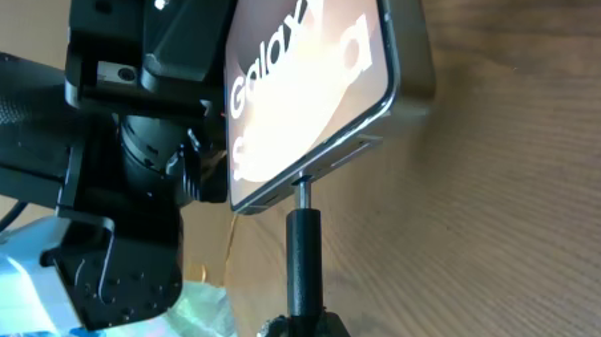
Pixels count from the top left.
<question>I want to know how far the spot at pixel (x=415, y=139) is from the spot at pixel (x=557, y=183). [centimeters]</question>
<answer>13.4</answer>
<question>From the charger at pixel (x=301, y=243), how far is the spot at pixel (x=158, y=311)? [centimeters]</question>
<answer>17.7</answer>
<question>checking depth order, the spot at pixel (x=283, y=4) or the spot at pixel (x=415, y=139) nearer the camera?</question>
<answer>spot at pixel (x=283, y=4)</answer>
